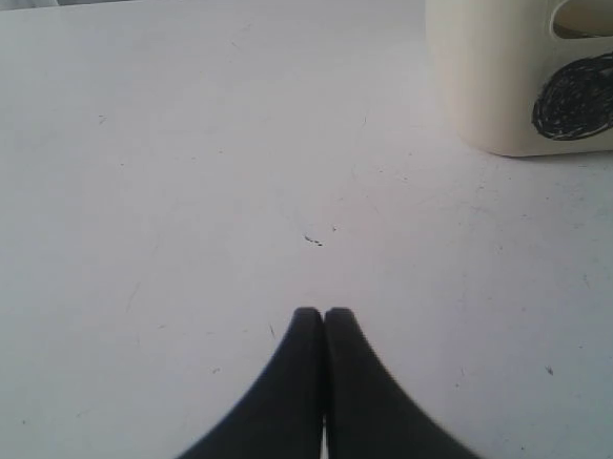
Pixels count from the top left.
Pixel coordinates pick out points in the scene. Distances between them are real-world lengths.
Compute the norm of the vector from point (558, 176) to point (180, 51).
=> 40.1 cm
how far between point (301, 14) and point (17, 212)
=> 37.8 cm
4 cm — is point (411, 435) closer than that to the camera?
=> No
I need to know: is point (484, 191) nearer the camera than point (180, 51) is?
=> Yes
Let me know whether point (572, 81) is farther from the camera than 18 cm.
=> Yes
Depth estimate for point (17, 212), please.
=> 38.9 cm
